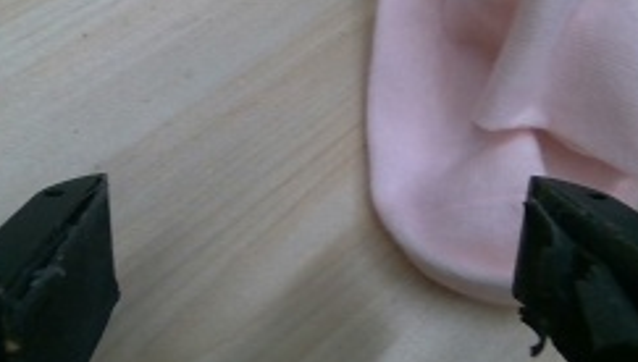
- Which would the camera see as farther away: the point at (515,360) or the point at (573,229)?
- The point at (515,360) is farther.
- How far is the point at (132,116) from me, looking through this camera?
- Its depth is about 4.8 in.
- What's the camera's distance to the point at (353,352)?
- Approximately 4.8 in.
- Are the camera and the point at (494,166) separated by more than 3 in?
- Yep
- Could you work out the distance between the point at (132,116) and the point at (494,166)?
- That's roughly 3.3 in.
